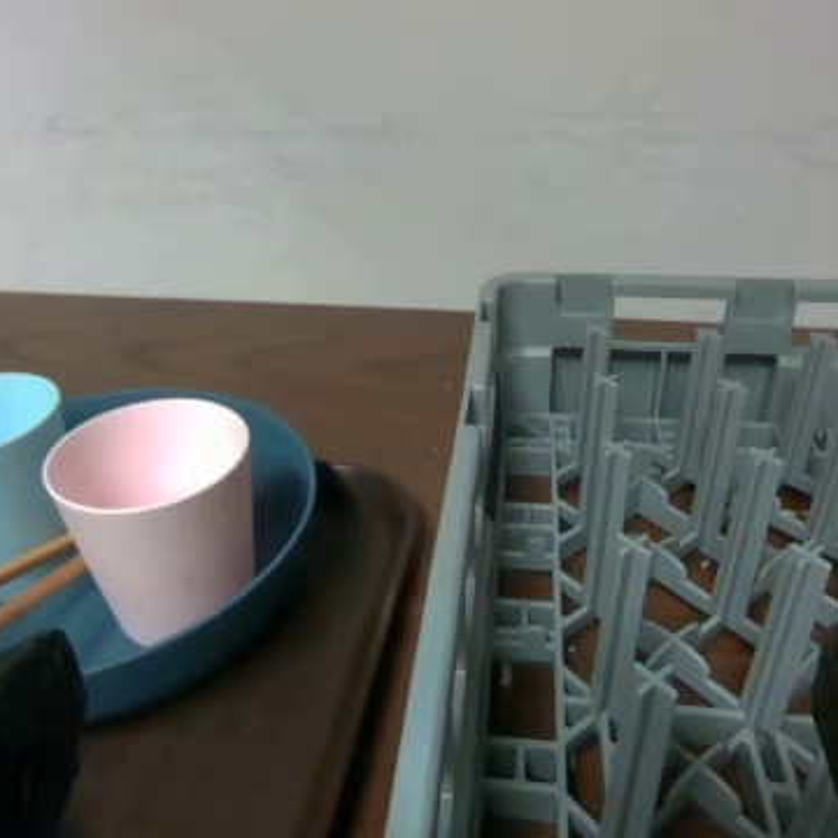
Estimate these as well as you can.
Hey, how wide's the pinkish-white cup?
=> Around 65 millimeters
